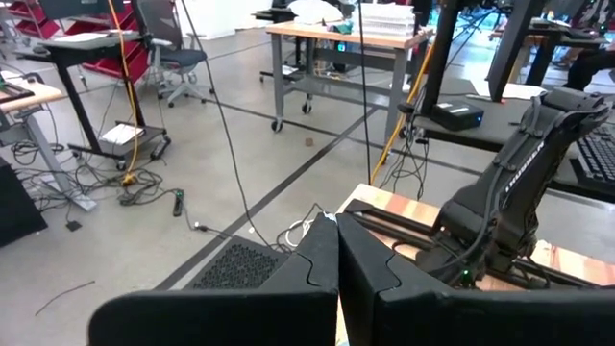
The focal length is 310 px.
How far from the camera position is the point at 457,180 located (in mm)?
2572

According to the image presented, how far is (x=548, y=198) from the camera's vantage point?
237.3 cm

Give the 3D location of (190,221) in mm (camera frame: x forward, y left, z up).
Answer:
(2141, 823, -312)

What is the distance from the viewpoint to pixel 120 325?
3.4 centimetres

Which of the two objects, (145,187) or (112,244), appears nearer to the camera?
(112,244)

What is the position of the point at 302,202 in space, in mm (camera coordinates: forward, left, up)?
(2325, 59, -193)

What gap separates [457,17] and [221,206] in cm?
188.8

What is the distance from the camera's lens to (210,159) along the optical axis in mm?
2873

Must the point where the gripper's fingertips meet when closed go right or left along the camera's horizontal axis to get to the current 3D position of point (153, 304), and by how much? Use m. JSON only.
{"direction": "left", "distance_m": 0.027}

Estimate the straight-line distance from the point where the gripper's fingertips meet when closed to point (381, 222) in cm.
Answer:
76.3

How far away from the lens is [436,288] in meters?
0.06

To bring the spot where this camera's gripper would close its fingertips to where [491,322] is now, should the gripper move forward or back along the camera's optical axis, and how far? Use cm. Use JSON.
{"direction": "back", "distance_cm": 7.4}

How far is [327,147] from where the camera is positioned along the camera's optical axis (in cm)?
306.2

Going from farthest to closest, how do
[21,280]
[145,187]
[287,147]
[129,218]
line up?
[287,147] > [145,187] > [129,218] > [21,280]

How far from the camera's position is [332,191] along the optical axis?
2.45 metres

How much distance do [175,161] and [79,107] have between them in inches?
32.02

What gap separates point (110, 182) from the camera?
8.213 ft

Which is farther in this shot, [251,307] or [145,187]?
[145,187]

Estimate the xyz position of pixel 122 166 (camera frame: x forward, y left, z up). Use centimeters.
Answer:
(264.4, 160.5, 8.2)

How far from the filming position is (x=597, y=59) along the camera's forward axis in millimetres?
3051

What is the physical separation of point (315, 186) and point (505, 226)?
1.93 metres

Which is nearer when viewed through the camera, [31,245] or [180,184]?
[31,245]

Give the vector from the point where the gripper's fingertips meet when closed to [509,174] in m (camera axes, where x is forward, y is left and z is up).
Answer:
(0.343, -0.283, 0.022)

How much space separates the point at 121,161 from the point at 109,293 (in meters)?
1.40

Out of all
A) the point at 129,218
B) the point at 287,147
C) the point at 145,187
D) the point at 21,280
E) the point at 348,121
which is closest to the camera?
the point at 21,280

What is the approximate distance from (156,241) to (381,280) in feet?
7.18

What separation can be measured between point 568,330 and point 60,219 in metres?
2.71
